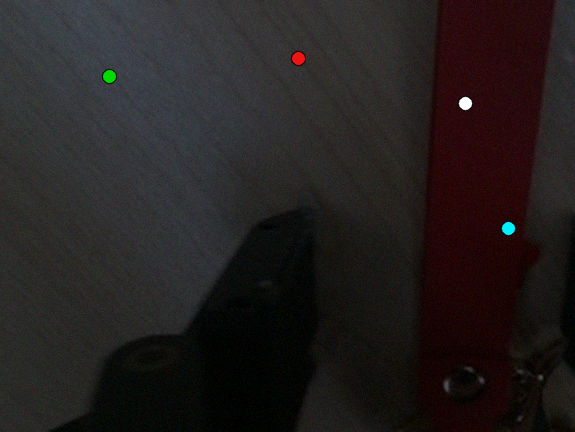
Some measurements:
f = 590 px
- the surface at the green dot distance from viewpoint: 10 cm
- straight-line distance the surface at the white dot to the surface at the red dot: 3 cm
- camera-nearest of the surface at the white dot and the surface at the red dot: the surface at the white dot
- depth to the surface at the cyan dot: 8 cm
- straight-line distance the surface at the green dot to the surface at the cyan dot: 7 cm
